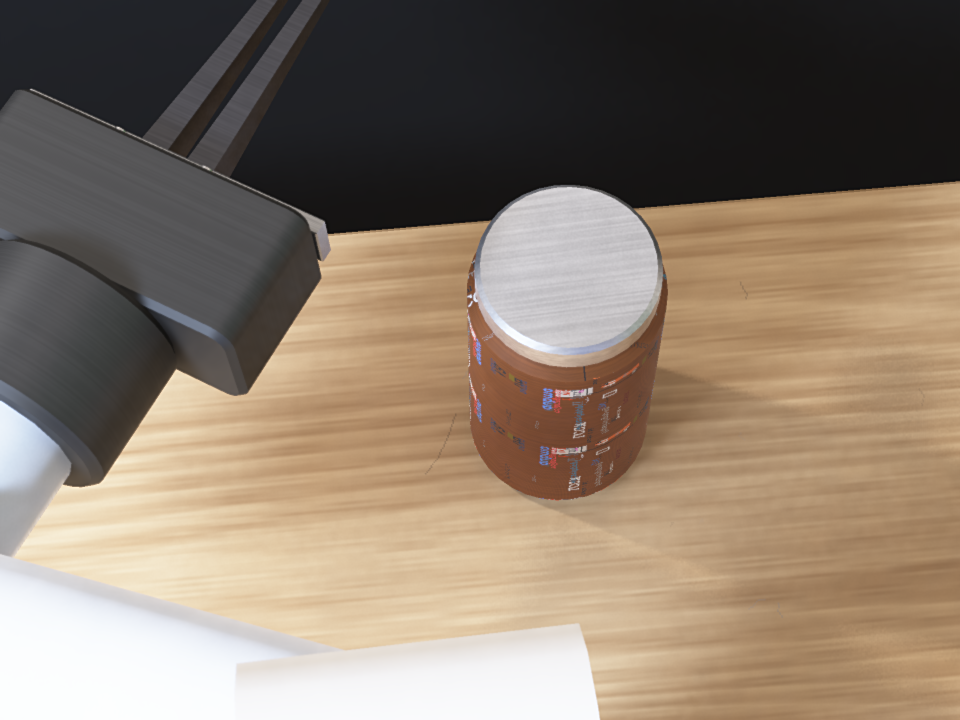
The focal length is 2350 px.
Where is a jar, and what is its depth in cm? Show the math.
Pixel: (563, 340)
Endpoints: (468, 342), (660, 342)
Span in the image = 660 - 468 = 192 px
Actual span ≈ 7.2 cm
Distance from the camera = focal length * actual span / span in the image = 2350 * 7.2 / 192 = 88.1 cm
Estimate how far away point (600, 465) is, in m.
0.946
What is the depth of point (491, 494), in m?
0.981
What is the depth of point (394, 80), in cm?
121.2
